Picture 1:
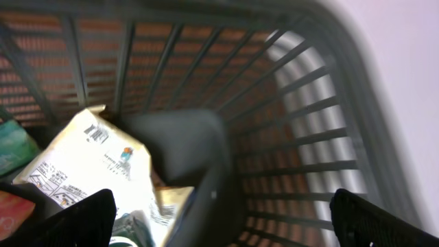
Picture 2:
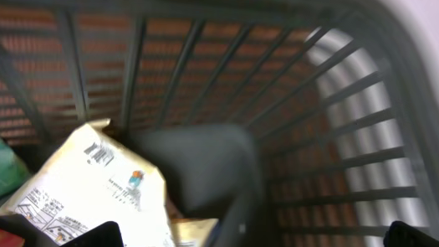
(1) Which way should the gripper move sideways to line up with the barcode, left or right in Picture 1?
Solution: left
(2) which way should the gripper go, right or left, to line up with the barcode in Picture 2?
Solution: left
